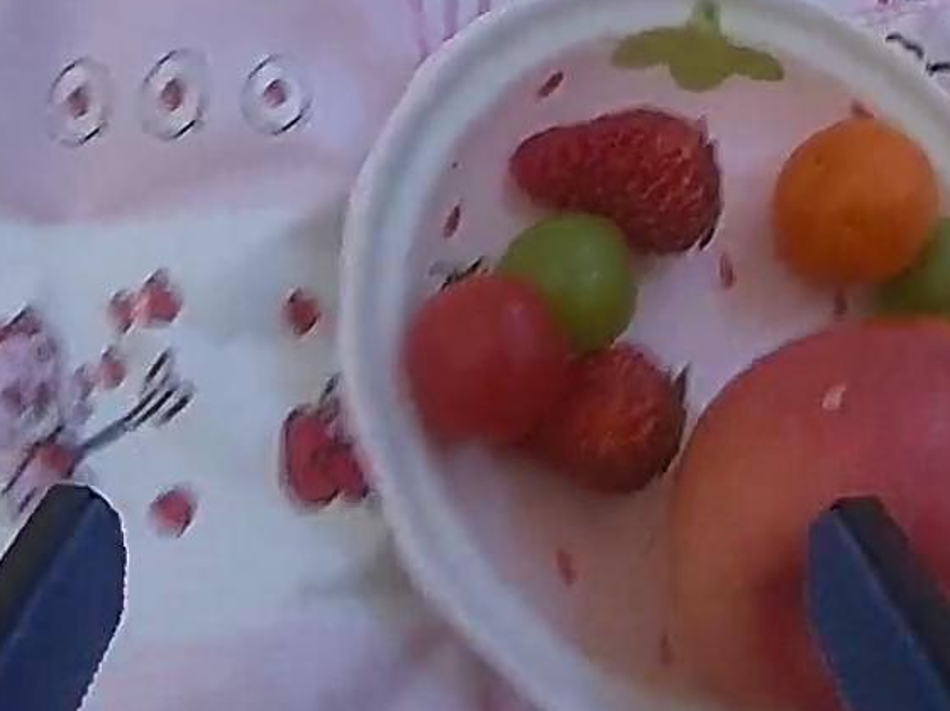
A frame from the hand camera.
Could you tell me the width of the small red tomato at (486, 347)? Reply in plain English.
The small red tomato at (486, 347): about 0.033 metres.
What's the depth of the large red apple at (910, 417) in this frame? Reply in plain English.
Roughly 0.172 metres from the viewpoint.
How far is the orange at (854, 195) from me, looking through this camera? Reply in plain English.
About 0.240 metres.
